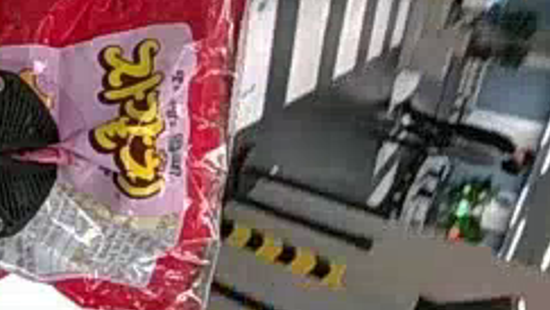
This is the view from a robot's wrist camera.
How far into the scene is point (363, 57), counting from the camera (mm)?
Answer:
4761 mm
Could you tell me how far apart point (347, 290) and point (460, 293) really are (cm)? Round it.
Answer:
55 cm
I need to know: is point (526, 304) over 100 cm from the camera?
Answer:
Yes
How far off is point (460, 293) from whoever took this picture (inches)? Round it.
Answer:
101 in
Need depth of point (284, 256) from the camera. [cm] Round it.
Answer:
260 cm
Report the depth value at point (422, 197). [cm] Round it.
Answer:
999 cm
